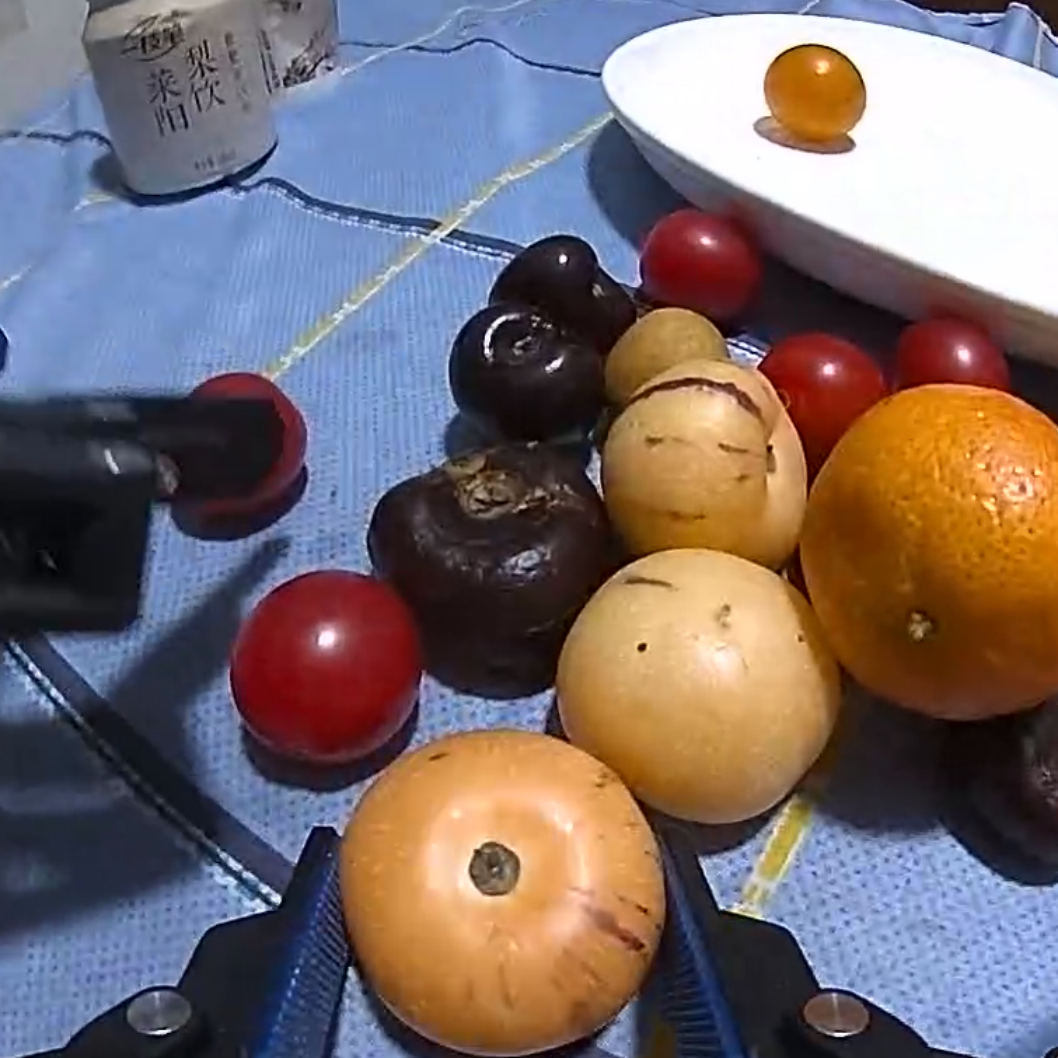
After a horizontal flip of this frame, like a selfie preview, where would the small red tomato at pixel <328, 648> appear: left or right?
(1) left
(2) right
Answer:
2
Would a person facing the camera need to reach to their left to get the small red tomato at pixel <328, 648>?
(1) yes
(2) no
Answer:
2
